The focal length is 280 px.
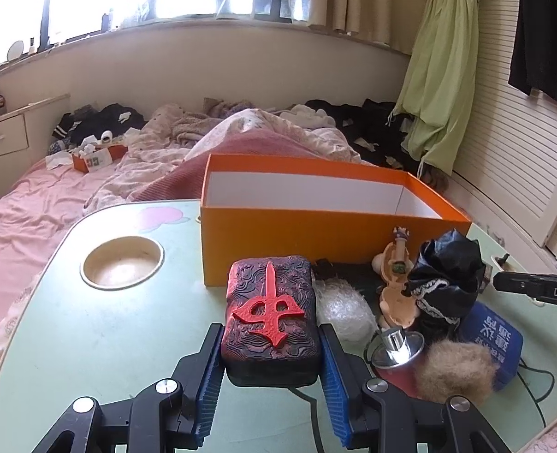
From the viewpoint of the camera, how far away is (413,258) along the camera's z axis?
22.7cm

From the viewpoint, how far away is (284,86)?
1.297 metres

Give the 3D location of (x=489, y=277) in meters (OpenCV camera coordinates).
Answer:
(0.220, 0.045, 0.231)

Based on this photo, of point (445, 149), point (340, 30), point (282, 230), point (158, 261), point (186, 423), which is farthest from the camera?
point (340, 30)

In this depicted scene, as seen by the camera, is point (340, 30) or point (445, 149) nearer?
point (445, 149)

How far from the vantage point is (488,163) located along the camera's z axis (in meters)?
0.851

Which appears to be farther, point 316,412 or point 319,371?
point 316,412

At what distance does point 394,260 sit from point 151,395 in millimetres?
183

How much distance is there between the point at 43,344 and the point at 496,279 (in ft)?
1.308

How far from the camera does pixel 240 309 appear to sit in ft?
0.336

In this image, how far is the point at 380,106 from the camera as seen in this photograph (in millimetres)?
1244

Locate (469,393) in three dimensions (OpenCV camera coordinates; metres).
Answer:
(0.112, 0.091, 0.114)

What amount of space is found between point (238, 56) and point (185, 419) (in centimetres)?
144.9

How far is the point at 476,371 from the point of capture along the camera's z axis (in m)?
0.115

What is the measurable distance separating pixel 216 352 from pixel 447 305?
0.462ft

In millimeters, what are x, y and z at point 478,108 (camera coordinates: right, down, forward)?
(796, -500, 856)

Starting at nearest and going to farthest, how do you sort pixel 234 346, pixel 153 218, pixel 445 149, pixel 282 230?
pixel 234 346, pixel 282 230, pixel 153 218, pixel 445 149

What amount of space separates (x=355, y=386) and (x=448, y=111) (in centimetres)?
111.9

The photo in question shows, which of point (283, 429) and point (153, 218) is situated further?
point (153, 218)

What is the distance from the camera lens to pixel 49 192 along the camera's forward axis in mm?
729

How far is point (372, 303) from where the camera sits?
0.624ft

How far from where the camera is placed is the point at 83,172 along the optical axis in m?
0.892

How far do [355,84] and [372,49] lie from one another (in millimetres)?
233
